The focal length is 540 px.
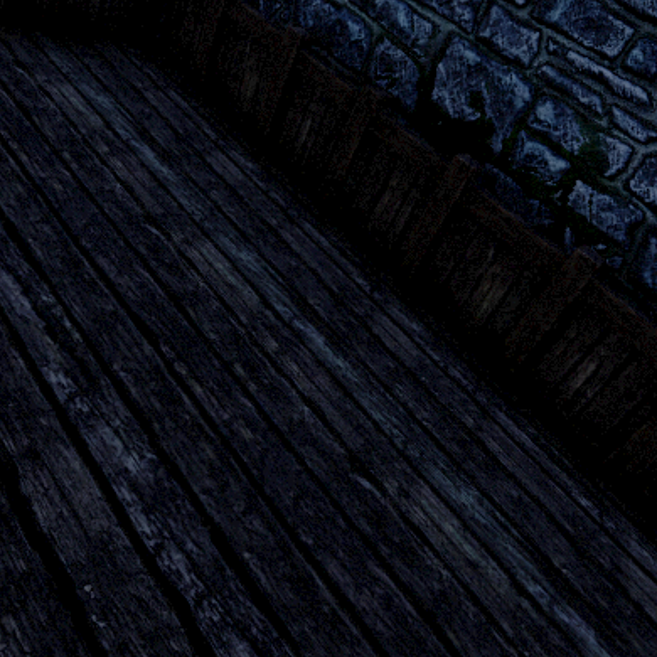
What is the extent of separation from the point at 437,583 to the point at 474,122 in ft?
9.45

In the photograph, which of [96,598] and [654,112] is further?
[654,112]

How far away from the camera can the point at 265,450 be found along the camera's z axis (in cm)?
266

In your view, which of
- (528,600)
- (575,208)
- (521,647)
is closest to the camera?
(521,647)

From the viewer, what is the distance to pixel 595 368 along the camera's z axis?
3.23m

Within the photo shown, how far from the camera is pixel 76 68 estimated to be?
459 cm

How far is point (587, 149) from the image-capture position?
313cm

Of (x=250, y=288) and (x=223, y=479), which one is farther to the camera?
(x=250, y=288)

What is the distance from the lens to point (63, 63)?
4.57 metres

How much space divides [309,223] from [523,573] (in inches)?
108

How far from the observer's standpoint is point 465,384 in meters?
3.50

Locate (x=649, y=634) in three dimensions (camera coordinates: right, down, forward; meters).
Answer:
(1.58, 1.48, 2.67)

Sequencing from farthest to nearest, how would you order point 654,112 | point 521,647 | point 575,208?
point 575,208, point 654,112, point 521,647

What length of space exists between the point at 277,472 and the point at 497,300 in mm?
1882

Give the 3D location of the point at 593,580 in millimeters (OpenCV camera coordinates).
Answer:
(1365, 1267, 2779)

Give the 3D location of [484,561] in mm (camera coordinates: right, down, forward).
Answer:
(755, 1086, 2642)

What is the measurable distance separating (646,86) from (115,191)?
336 cm

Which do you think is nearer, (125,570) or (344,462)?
(125,570)

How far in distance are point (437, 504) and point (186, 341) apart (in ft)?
5.00

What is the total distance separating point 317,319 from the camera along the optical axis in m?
3.44

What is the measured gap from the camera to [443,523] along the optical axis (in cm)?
271

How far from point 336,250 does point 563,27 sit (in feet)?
7.12

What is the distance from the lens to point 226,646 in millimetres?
2082
